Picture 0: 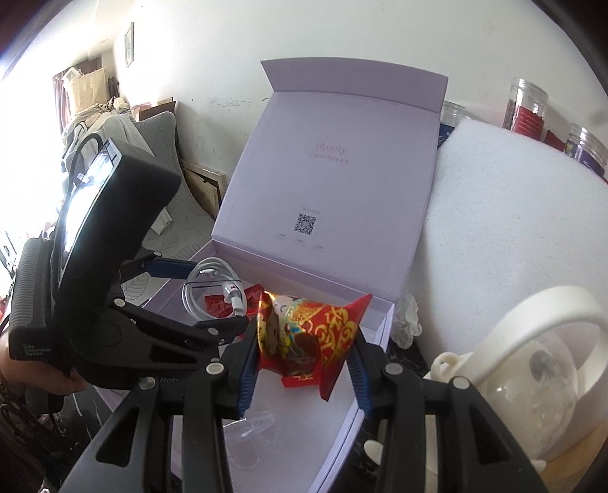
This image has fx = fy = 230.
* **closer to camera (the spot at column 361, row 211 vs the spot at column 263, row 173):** The spot at column 361, row 211
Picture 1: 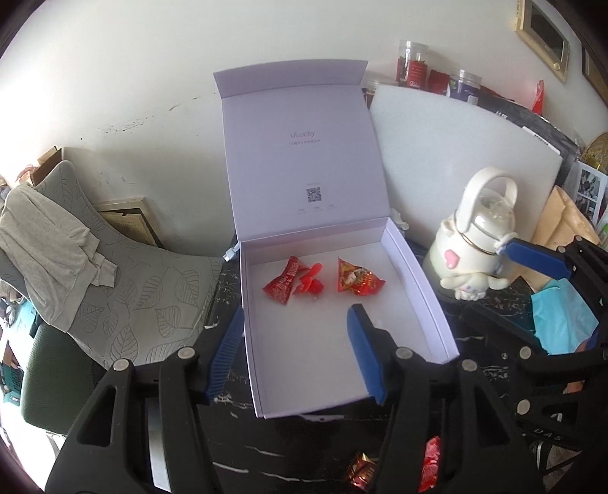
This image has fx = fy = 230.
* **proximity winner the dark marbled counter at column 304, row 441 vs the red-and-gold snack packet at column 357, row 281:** The dark marbled counter
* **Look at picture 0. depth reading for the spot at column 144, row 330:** 107mm
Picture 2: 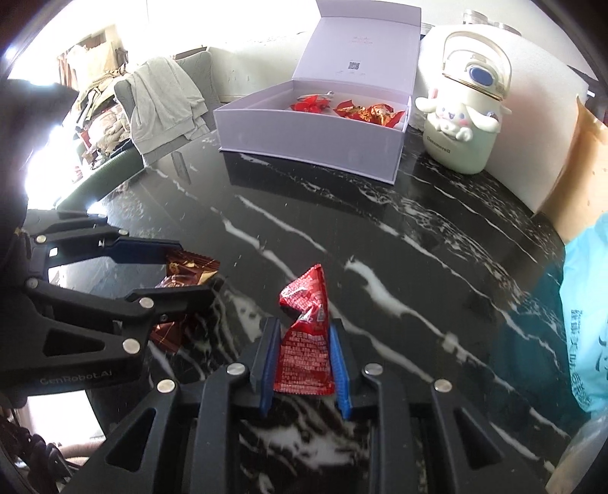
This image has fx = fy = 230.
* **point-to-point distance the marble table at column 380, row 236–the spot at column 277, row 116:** 162mm
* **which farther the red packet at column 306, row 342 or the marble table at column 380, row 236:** The marble table
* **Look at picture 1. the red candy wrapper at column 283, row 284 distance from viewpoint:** 317mm
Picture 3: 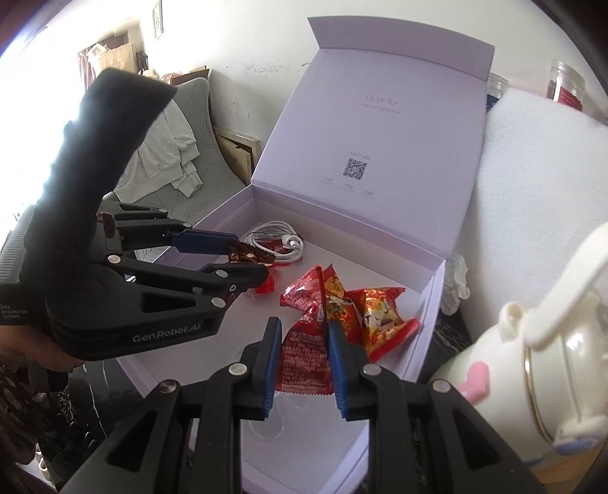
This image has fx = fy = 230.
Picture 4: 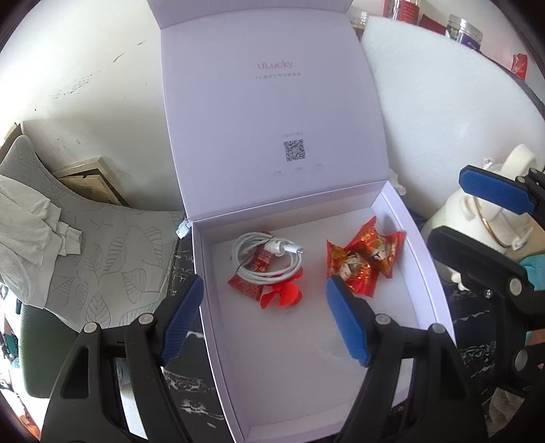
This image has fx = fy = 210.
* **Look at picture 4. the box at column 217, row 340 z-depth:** 163mm
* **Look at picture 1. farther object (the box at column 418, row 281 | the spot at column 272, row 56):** The spot at column 272, row 56
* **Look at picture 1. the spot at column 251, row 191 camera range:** 307mm
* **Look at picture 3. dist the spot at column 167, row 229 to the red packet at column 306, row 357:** 128mm
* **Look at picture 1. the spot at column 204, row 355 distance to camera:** 74mm
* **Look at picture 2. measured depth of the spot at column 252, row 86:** 769mm
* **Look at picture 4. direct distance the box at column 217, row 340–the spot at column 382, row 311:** 175mm
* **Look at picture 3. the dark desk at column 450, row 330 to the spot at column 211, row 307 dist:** 216mm
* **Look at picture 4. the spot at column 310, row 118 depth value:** 181mm
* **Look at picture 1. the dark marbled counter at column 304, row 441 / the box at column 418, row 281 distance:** 242mm
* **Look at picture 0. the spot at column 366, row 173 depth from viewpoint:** 220mm
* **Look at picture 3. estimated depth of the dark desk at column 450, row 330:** 194mm
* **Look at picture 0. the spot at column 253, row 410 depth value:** 184mm
